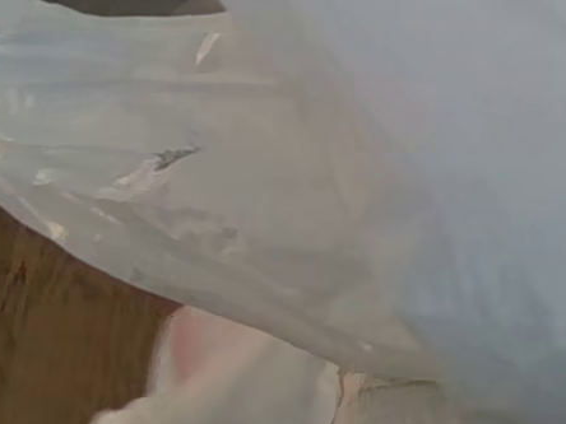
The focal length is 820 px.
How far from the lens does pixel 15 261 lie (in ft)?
3.17

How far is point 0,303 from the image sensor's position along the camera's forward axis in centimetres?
93.8

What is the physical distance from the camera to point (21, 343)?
903 mm

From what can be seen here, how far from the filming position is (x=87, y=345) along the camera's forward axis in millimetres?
886

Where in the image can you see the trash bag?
(409,84)

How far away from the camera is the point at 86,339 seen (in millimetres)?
892
